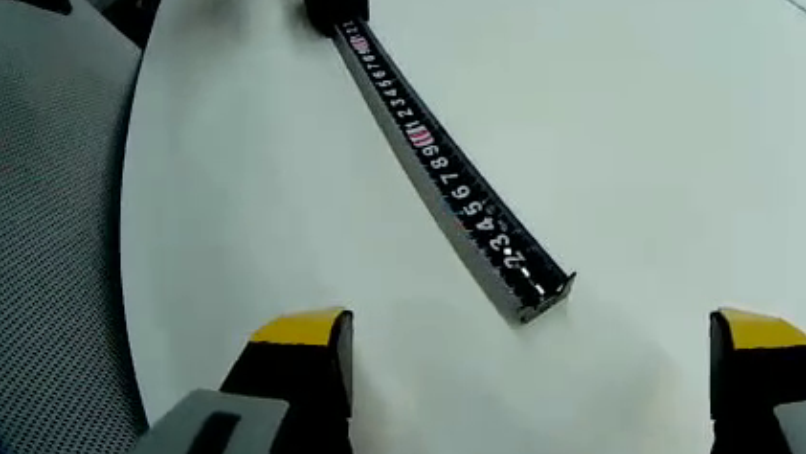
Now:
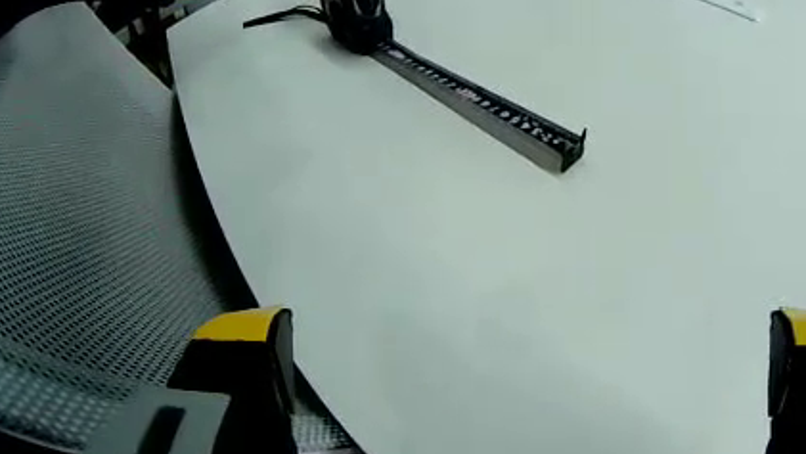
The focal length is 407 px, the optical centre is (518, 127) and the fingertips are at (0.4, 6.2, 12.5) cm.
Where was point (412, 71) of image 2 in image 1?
[362, 69]
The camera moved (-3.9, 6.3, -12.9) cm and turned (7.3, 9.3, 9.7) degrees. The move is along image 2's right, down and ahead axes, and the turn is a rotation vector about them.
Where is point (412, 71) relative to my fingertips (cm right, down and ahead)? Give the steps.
Match in image 1: (362, 69)
Lens distortion: small
Without the rotation = (362, 69) rotated by (-7.3, -9.3, -9.7) degrees = (278, 153)
Disparity in x = 278 - 412 = -134 px
Pixels from centre = 278 - 518 = -240 px
Depth = (focal length * move right - pixels from centre * move ahead) / disparity = (407 * (-3.9) - (-240) * (-12.9)) / (-134) = (-1587.3 - 3096) / (-134) = -4683.3 / (-134) = 35.0 cm
Right of the camera ≈ -9.4 cm
Down from the camera ≈ -4.9 cm
Offset = (right, down, depth) - fingertips = (-9.4, -4.9, 35.0) - (0.4, 6.2, 12.5) = (-9.8, -11.1, 22.5) cm
Would closing now pinch that exact spot? no
